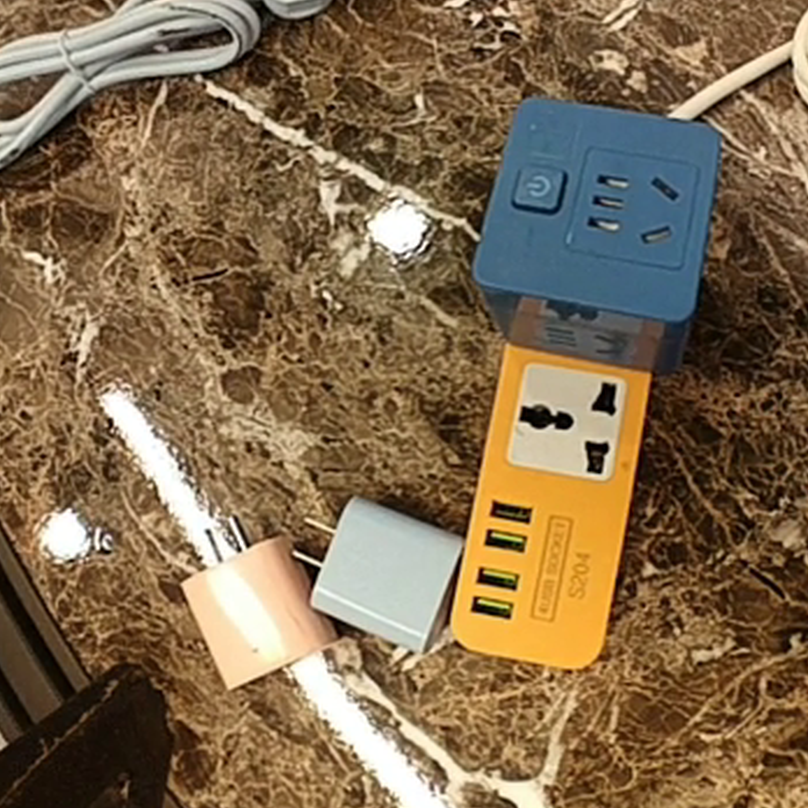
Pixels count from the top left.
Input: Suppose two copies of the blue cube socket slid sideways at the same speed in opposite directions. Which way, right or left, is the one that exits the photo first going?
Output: right
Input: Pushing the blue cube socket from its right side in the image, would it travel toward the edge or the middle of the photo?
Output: the middle
